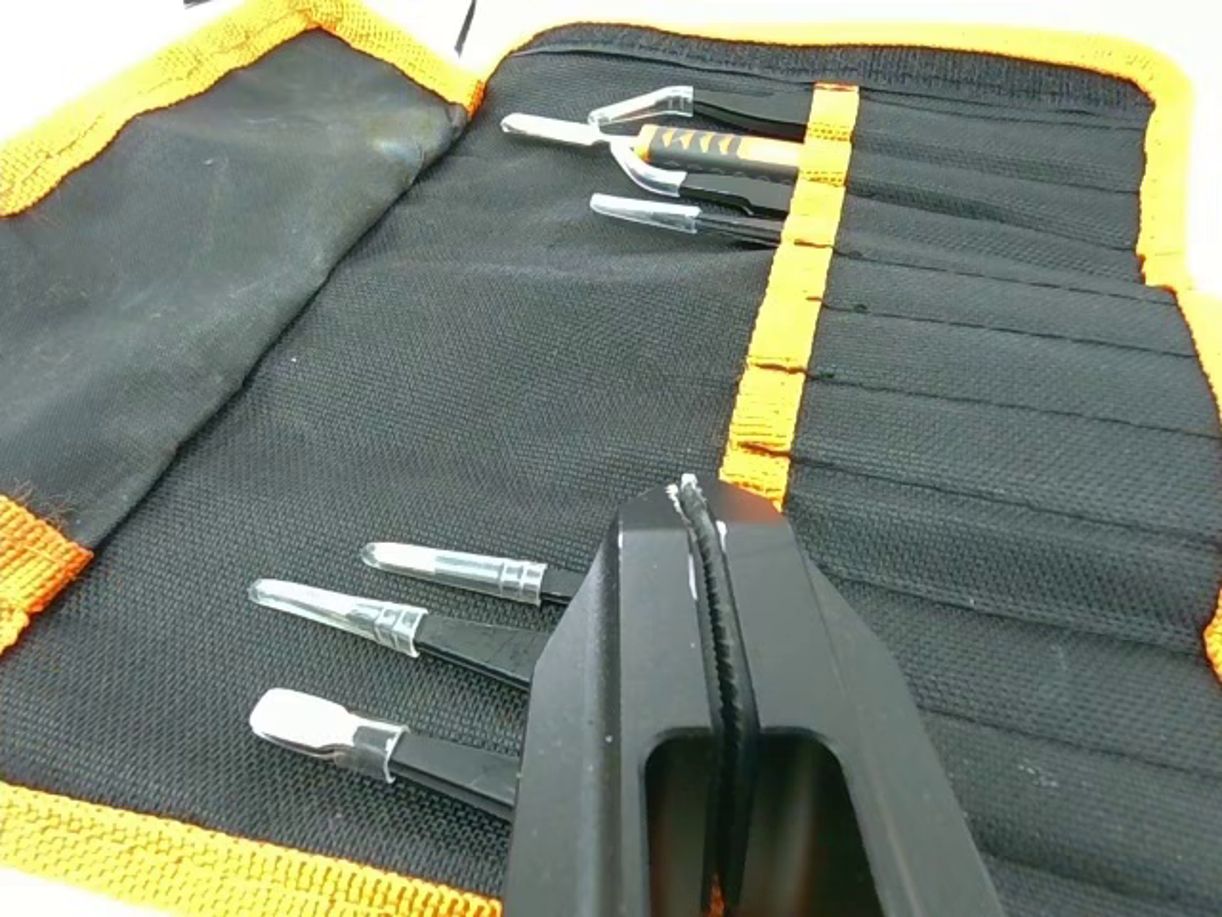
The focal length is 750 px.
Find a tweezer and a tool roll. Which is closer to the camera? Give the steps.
Tweezer: pixel (766, 113), depth ≈ 17.6 cm
Tool roll: pixel (319, 316), depth ≈ 15.0 cm
Compare the depths: 15.0 < 17.6
Closer to the camera: tool roll
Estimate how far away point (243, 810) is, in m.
0.10
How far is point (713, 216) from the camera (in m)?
0.16
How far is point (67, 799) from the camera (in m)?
0.10
